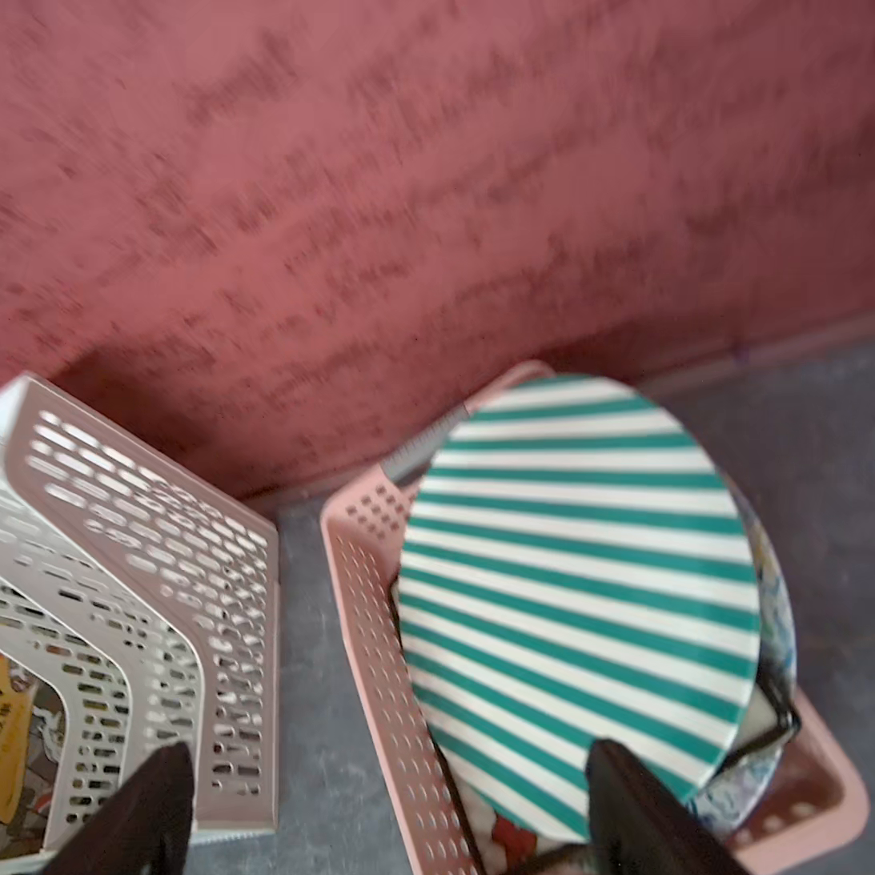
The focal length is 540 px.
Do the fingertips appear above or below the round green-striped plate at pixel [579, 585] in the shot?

below

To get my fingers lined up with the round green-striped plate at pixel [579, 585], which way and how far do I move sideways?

right 11.7 cm

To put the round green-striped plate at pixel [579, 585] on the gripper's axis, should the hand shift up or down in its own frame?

down

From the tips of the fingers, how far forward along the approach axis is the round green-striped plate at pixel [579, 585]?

19.9 cm

